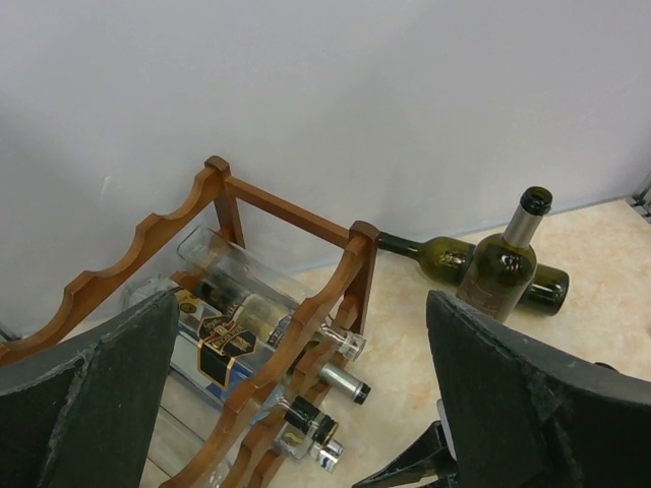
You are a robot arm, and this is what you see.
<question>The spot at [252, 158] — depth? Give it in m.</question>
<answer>Roughly 0.572m.</answer>
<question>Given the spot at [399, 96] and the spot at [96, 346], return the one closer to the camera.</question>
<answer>The spot at [96, 346].</answer>
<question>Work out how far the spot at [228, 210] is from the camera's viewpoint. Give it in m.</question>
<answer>Roughly 0.585m.</answer>
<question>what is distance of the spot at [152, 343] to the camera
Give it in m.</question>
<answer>Roughly 0.123m.</answer>
